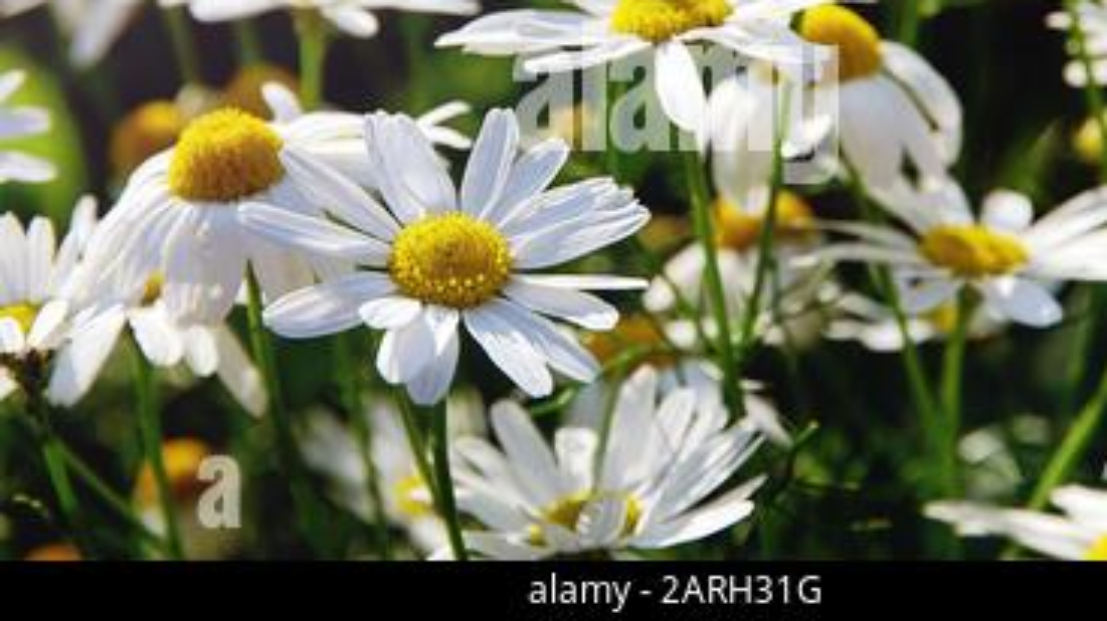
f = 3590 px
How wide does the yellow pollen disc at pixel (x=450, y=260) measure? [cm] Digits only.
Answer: 1.3
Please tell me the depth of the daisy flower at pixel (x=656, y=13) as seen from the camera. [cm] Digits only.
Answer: 39.6
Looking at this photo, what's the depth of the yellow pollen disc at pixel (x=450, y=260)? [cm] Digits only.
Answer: 37.3
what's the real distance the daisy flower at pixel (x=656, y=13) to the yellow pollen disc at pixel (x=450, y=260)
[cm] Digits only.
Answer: 4.1
